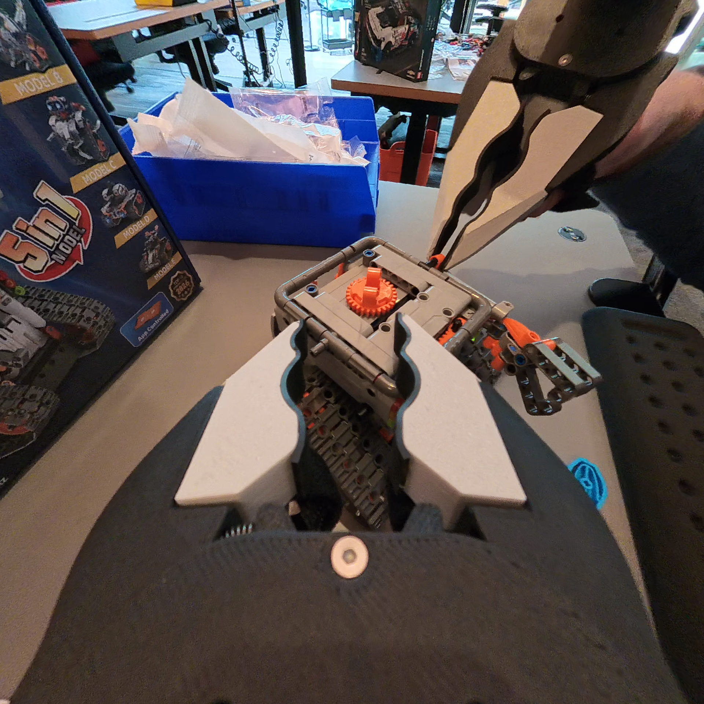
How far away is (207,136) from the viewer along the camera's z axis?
0.282m

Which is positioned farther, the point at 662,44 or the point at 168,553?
the point at 662,44

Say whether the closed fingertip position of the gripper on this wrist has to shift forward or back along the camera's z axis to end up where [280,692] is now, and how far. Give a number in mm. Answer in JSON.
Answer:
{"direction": "back", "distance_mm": 115}

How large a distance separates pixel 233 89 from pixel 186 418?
0.472m

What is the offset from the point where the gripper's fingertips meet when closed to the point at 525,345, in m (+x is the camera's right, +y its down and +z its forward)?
(0.092, 0.012, 0.006)

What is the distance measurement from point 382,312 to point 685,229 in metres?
0.272

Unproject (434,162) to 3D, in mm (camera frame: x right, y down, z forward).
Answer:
(664, -1523, 2371)

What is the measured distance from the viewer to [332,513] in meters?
0.175

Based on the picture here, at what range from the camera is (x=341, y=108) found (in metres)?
0.414

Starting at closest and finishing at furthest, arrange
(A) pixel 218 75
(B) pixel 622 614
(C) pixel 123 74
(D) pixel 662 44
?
(B) pixel 622 614
(D) pixel 662 44
(C) pixel 123 74
(A) pixel 218 75

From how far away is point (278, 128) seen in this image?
30.3cm

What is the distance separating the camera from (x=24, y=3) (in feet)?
0.524

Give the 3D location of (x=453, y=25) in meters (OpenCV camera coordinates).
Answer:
(0.621, -2.007, 1.816)

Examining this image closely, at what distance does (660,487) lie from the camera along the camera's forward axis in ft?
0.651

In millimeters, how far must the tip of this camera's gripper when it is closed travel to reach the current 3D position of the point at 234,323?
193

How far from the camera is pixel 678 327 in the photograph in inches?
11.02

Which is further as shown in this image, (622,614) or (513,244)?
(513,244)

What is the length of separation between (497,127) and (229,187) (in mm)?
263

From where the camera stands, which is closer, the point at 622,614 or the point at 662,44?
the point at 622,614

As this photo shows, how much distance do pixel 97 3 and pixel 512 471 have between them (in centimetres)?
305.4

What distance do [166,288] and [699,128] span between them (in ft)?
1.389

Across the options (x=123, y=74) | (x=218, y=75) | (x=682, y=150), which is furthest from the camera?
(x=218, y=75)

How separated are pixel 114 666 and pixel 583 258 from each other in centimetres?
48.8

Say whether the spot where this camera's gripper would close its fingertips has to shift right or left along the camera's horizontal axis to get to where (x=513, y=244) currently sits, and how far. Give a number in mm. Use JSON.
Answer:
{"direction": "right", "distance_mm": 211}

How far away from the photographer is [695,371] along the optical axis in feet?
0.836

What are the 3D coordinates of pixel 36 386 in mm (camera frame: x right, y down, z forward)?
(-221, 24, 207)

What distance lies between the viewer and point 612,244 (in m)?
0.388
